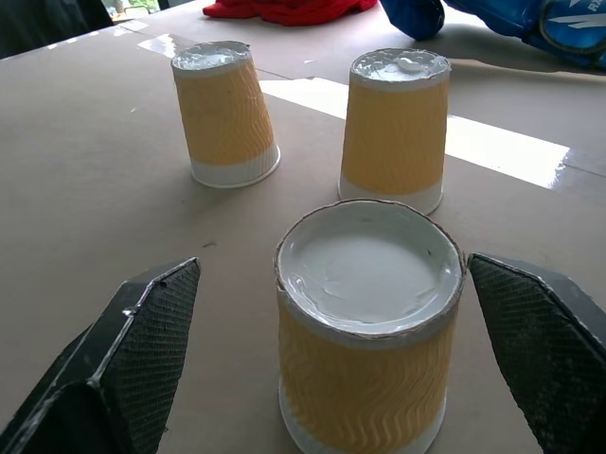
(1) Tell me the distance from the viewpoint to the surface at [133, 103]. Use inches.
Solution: That's 16.0 in.
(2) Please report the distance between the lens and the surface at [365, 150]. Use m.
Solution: Estimated at 0.227 m.
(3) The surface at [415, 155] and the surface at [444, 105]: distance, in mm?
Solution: The distance is about 34 mm.
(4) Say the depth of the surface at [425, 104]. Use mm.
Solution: It's about 209 mm away.
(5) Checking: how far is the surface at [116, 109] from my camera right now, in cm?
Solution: It's roughly 40.0 cm from the lens.
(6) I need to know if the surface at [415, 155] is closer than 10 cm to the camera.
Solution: No.
